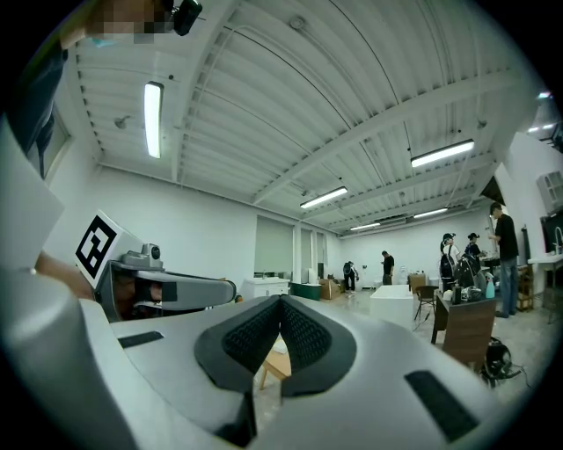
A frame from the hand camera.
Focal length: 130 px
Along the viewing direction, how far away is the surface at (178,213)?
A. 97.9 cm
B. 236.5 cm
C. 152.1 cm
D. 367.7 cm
B. 236.5 cm
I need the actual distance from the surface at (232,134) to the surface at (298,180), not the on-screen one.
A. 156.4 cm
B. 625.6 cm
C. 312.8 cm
A. 156.4 cm
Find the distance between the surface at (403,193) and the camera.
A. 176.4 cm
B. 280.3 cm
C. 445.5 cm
B. 280.3 cm
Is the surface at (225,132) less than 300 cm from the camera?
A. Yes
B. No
A. Yes
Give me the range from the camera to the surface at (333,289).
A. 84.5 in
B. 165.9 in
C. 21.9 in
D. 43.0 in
B. 165.9 in
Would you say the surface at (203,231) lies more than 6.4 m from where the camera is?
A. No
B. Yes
A. No
